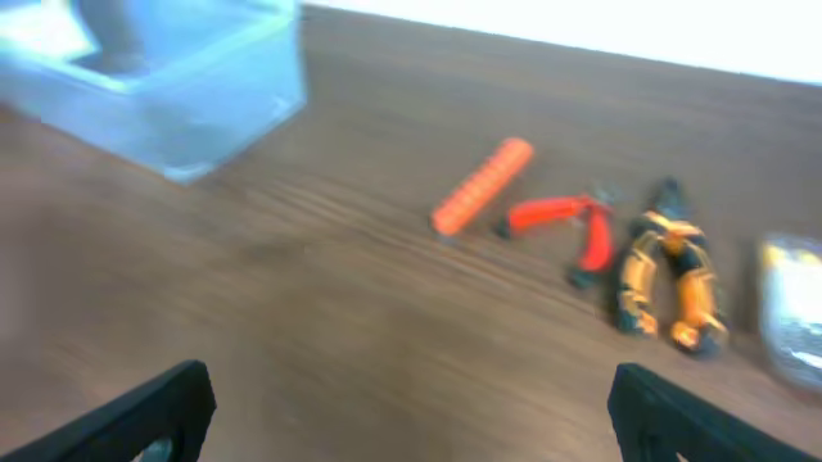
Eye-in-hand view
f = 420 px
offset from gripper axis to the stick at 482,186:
5.6 centimetres right; 3.2 centimetres down
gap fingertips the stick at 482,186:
24.2 centimetres
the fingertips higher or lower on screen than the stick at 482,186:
lower
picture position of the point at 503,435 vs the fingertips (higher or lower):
lower
